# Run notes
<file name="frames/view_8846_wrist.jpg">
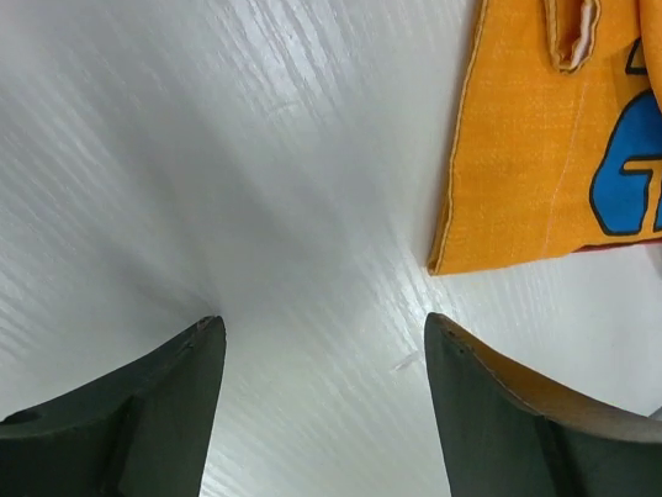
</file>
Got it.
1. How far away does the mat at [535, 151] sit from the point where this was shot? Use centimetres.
~16.1 cm
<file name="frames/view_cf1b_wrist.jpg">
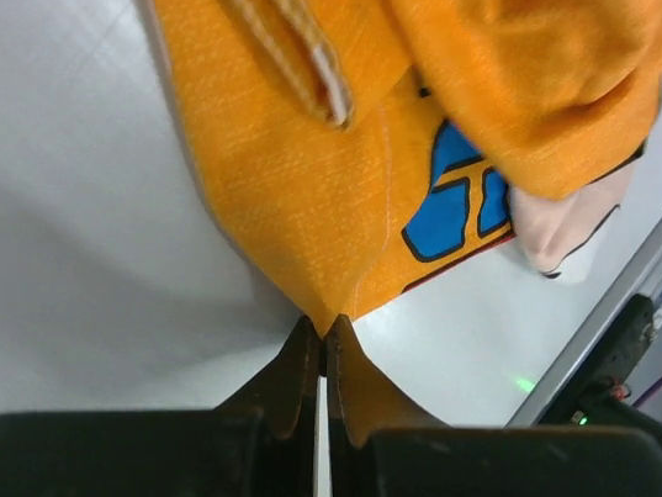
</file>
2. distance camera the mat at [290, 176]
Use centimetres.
~11.1 cm
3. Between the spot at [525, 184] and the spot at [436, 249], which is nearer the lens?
the spot at [525, 184]
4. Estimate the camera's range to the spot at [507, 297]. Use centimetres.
~21.6 cm
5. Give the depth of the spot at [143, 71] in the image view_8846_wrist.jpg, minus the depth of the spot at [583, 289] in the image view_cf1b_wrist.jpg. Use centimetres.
-16.8 cm
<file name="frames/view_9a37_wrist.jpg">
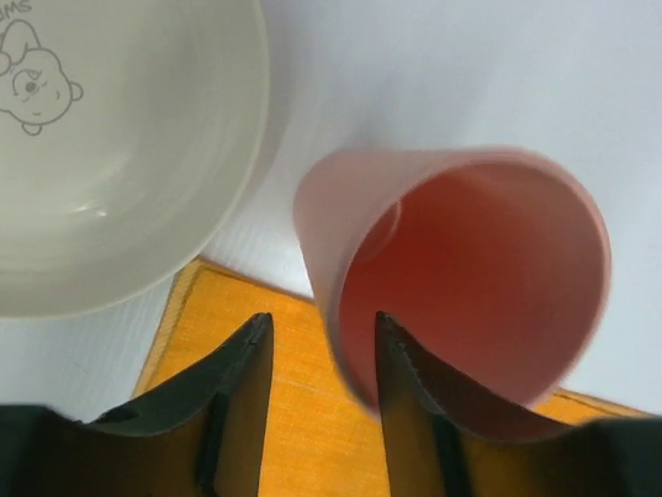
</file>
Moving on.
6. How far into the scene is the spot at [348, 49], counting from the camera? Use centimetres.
~23.4 cm
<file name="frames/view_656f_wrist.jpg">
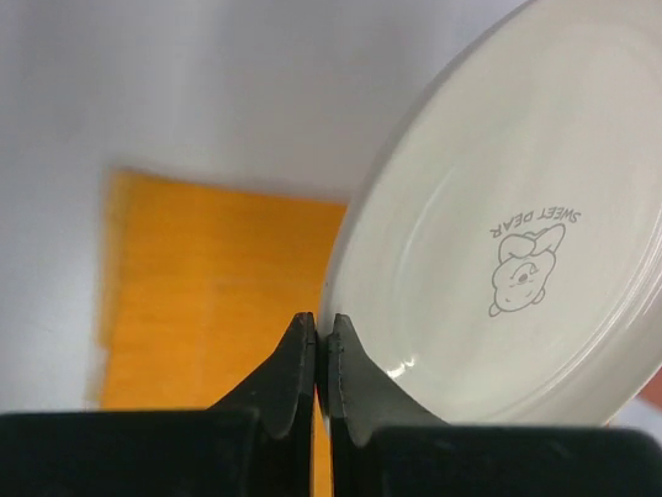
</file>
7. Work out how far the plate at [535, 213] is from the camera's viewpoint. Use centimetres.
~16.8 cm
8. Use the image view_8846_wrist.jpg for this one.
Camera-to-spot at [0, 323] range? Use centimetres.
~11.6 cm
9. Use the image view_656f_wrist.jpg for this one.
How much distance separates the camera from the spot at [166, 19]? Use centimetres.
~20.1 cm
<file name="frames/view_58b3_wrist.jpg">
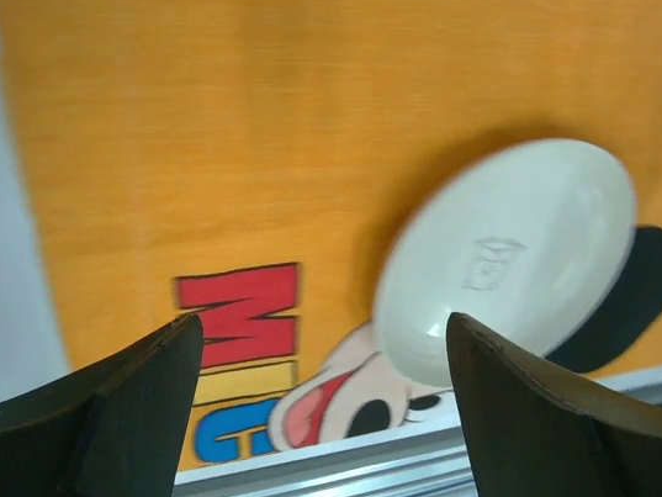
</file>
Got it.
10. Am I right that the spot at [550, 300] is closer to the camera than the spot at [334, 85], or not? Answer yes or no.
no
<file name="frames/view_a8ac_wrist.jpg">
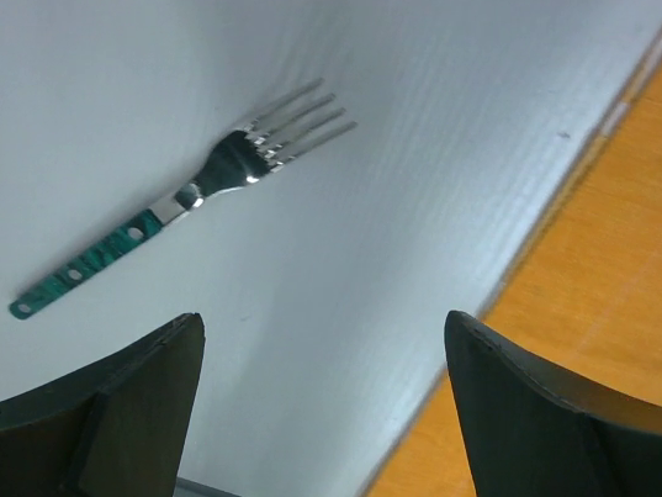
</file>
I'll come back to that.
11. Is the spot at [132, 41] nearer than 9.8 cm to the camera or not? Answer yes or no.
no
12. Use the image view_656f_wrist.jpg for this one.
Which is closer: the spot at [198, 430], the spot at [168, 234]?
the spot at [198, 430]
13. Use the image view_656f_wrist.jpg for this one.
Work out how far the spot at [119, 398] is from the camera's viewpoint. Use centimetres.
~23.2 cm
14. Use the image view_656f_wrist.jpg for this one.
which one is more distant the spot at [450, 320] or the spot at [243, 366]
the spot at [243, 366]
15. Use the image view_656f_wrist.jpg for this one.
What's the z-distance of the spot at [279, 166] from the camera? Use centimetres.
~24.7 cm
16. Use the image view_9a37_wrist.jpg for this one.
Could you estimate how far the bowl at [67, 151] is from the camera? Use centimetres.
~20.9 cm
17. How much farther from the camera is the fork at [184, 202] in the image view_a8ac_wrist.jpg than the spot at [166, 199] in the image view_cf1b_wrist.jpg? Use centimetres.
11.4 cm
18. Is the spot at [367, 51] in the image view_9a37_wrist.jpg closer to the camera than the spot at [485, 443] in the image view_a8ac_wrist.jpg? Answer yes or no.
no
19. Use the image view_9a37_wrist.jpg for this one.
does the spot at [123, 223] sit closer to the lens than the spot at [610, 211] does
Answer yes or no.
yes
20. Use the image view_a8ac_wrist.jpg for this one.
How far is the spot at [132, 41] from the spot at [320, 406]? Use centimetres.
~20.6 cm
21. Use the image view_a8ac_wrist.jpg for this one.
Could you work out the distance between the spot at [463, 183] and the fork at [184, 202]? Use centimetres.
~12.1 cm
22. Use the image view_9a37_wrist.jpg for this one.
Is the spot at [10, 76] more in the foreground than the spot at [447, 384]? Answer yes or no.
no
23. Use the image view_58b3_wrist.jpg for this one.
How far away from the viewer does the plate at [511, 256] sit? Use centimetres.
~34.7 cm
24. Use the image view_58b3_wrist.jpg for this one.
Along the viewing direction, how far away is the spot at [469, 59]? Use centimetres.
~26.2 cm
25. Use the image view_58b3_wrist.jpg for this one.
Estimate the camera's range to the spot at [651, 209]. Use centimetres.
~37.6 cm
